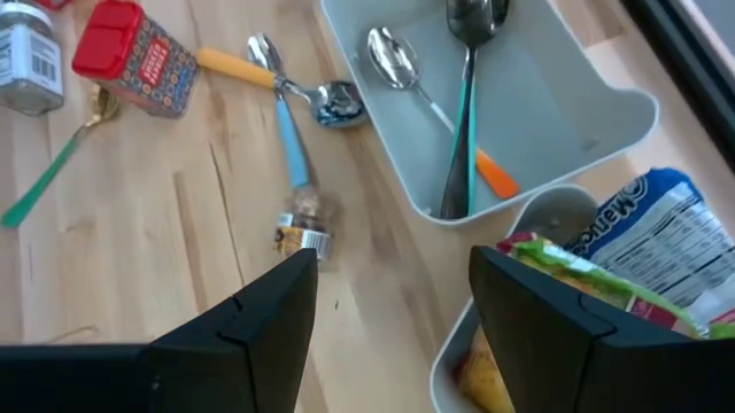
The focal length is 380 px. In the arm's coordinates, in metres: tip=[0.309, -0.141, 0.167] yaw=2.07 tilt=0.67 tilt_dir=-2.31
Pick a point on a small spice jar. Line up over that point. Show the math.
Small spice jar: pixel (31, 85)
Spot straight below the gripper: (440, 290)
Error right in the image ≈ -0.383 m
Error up in the image ≈ 0.196 m
Image right, in the arm's axes = (cos(yaw), sin(yaw)) = (cos(2.07), sin(2.07)) = (-0.479, 0.878)
Image up, in the arm's axes = (-sin(yaw), cos(yaw)) = (-0.878, -0.479)
Move = error right × image right + error up × image up = -0.383 × (-0.479, 0.878) + 0.196 × (-0.878, -0.479) = (0.011, -0.430) m
New position = tip + move = (0.309, -0.141) + (0.011, -0.430) = (0.320, -0.571) m
Distance to move = √(0.011² + (-0.430)²) = 0.430 m
Lined up already (within 0.02 m)? 0.430 ≥ 0.02, so no
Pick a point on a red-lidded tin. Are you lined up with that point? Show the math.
Red-lidded tin: pixel (131, 57)
Spot straight below the gripper: (440, 290)
Error right in the image ≈ -0.225 m
Error up in the image ≈ 0.175 m
Image right, in the arm's axes = (cos(yaw), sin(yaw)) = (cos(2.07), sin(2.07)) = (-0.479, 0.878)
Image up, in the arm's axes = (-sin(yaw), cos(yaw)) = (-0.878, -0.479)
Move = error right × image right + error up × image up = -0.225 × (-0.479, 0.878) + 0.175 × (-0.878, -0.479) = (-0.046, -0.281) m
New position = tip + move = (0.309, -0.141) + (-0.046, -0.281) = (0.263, -0.422) m
Distance to move = √((-0.046)² + (-0.281)²) = 0.285 m
Lined up (within 0.02 m)? 0.285 ≥ 0.02, so no
